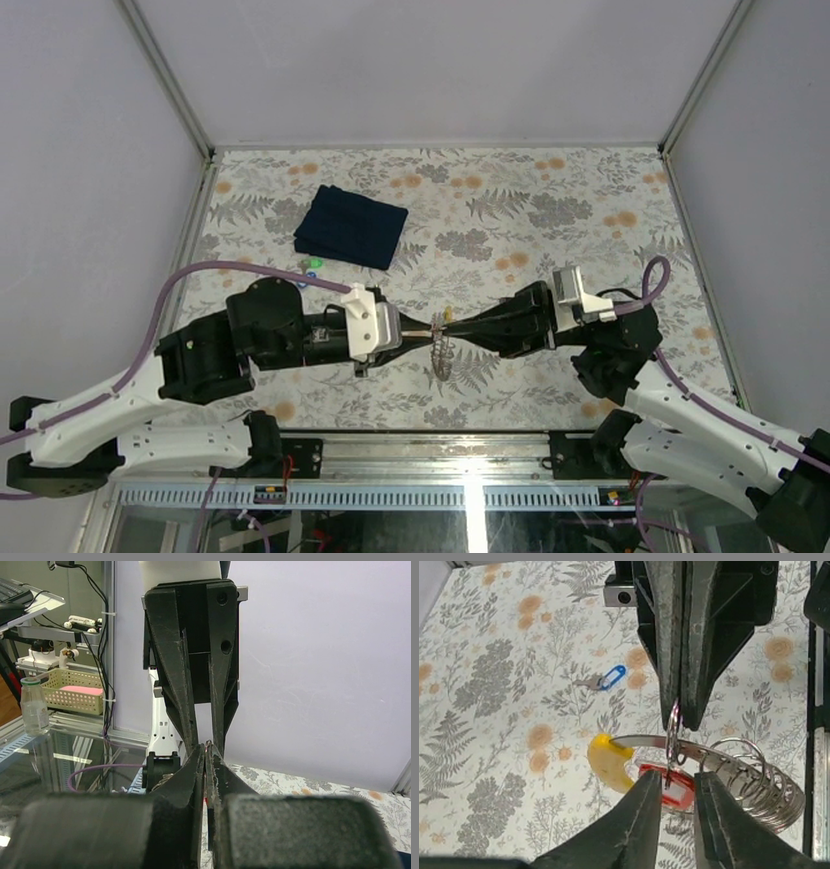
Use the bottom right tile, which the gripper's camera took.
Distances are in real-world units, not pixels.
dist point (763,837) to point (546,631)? Approximately 72.0 centimetres.
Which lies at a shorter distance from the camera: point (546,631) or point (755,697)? Point (755,697).
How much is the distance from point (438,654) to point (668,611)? Approximately 78.1 centimetres.
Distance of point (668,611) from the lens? Approximately 14.5 centimetres.
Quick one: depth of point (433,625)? Approximately 89.3 centimetres.
